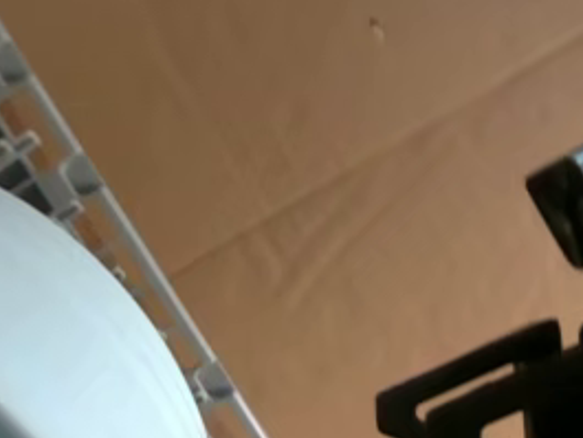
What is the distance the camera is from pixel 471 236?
80.6cm

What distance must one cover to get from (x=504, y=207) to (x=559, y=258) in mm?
86

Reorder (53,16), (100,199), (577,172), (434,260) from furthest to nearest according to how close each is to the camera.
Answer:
(434,260), (53,16), (100,199), (577,172)

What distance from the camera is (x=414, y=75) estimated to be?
0.758 meters

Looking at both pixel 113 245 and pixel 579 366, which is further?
pixel 113 245

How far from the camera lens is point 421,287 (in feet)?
2.687

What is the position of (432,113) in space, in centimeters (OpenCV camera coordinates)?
(14.4, -11.0, 76.8)

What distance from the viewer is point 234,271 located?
0.807 m

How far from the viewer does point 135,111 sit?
2.476ft

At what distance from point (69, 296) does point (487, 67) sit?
0.724 metres

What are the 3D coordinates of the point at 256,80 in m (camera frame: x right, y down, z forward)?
(-0.039, -0.145, 0.752)

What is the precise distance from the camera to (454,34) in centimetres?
74.7

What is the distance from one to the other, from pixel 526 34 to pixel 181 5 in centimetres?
35.0

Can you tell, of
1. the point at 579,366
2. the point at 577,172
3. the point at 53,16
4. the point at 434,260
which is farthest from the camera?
the point at 434,260

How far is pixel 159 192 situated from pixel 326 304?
228 mm

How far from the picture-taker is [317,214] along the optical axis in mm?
794

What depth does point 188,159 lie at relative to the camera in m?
0.771

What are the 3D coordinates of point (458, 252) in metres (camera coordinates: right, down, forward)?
(0.181, 0.037, 0.810)

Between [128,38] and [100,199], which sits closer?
[100,199]

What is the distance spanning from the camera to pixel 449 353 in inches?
33.08

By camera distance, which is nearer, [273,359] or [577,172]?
[577,172]

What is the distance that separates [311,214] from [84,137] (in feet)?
0.855

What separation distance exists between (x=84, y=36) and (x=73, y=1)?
3.7cm
